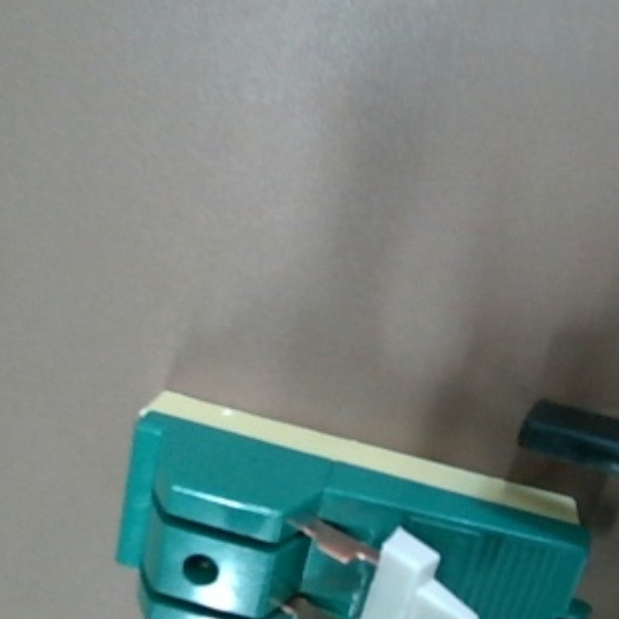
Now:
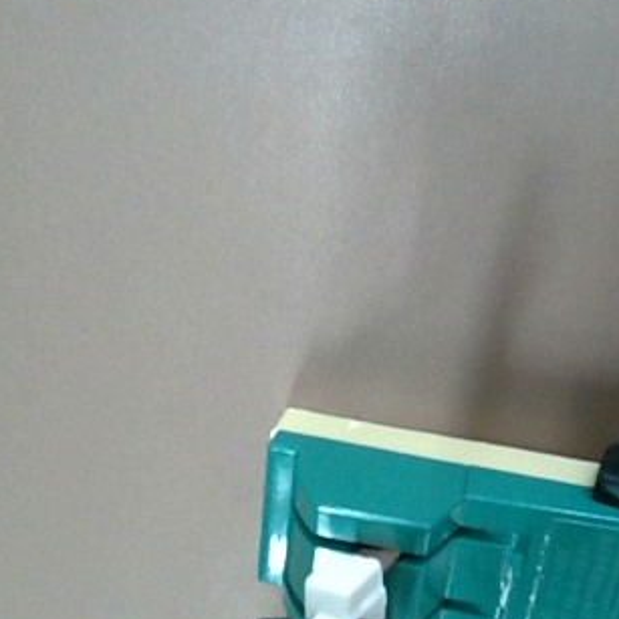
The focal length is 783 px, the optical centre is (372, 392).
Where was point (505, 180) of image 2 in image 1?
[391, 181]
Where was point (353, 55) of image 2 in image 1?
[251, 42]
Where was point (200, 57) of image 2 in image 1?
[98, 27]
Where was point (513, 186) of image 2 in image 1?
[398, 188]
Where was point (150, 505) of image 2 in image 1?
[15, 481]
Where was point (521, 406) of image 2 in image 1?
[394, 407]
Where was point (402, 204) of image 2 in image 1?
[289, 195]
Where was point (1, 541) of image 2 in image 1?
out of view
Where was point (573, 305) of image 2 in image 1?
[450, 310]
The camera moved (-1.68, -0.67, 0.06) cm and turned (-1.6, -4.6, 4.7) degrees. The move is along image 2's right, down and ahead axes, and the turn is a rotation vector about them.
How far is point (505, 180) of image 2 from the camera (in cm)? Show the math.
In image 1: (391, 181)
Lens distortion: small
With the camera's turn undone = (391, 181) rotated by (1.6, 4.6, -4.7) degrees = (436, 153)
Disparity in x = 436 − 505 = -69 px
Pixels from centre = 436 − 372 = 64 px
Depth = (focal length × move right − pixels from centre × move ahead) / disparity = (783 × (-1.68) − 64 × 0.06) / (-69) = (-1315.44 − 3.84) / (-69) = -1319.28 / (-69) = 19.1 cm
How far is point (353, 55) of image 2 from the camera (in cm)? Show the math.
In image 1: (251, 42)
Lens distortion: small
With the camera's turn undone = (251, 42) rotated by (1.6, 4.6, -4.7) degrees = (284, 28)
Disparity in x = 284 − 353 = -69 px
Pixels from centre = 284 − 372 = -88 px
Depth = (focal length × move right − pixels from centre × move ahead) / disparity = (783 × (-1.68) − (-88) × 0.06) / (-69) = (-1315.44 − (-5.28)) / (-69) = -1310.16 / (-69) = 19.0 cm
